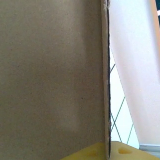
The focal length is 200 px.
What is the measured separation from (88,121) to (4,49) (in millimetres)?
69

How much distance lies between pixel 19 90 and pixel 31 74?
1.3 cm

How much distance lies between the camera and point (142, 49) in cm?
45.5

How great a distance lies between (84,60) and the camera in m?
0.115

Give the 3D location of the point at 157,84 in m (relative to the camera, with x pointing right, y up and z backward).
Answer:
(0.200, -0.010, -0.490)

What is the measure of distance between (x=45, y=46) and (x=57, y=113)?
0.040 m

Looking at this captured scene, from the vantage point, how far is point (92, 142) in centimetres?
11.3

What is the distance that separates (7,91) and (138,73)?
41.9 centimetres

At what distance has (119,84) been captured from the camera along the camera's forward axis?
0.488m

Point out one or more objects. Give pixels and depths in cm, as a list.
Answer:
- broad panel (19, 58): 12.5 cm

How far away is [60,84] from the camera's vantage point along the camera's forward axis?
0.118 metres

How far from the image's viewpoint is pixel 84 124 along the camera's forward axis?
0.377 ft

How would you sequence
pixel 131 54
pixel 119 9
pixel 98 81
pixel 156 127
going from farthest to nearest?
1. pixel 156 127
2. pixel 131 54
3. pixel 119 9
4. pixel 98 81

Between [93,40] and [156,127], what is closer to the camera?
[93,40]

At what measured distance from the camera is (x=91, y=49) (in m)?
0.114

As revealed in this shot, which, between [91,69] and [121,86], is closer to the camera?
[91,69]

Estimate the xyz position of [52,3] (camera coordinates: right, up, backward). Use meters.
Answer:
(-0.016, 0.045, -0.119)

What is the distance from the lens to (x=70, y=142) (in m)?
0.117
